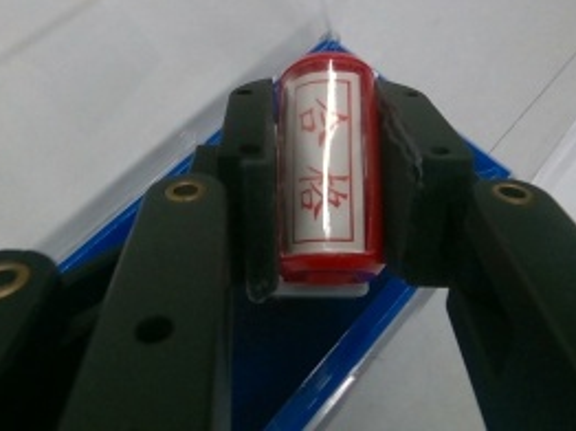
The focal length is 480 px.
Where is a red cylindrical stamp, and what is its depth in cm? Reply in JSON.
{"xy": [326, 126], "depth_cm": 10.2}
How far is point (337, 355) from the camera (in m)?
0.135
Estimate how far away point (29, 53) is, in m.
0.196
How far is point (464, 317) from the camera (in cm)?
8.0
